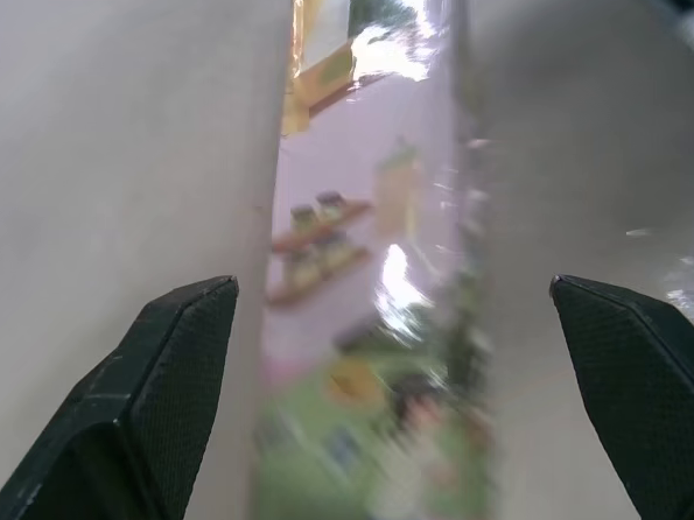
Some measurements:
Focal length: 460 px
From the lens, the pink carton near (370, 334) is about 0.11 m away.
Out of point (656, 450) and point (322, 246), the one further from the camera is point (322, 246).
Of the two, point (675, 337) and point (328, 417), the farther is point (328, 417).
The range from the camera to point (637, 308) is 0.07 m.
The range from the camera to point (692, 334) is 0.07 m.
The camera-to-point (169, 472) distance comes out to 0.07 m.
